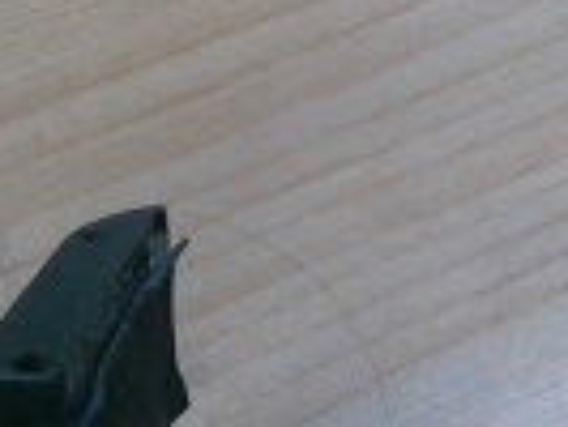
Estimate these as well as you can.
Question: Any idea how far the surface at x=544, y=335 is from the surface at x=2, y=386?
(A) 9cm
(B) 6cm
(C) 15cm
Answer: A

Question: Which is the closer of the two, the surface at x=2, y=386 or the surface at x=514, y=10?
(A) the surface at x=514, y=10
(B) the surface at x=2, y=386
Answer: B

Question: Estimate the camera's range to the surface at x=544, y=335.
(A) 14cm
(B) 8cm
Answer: A

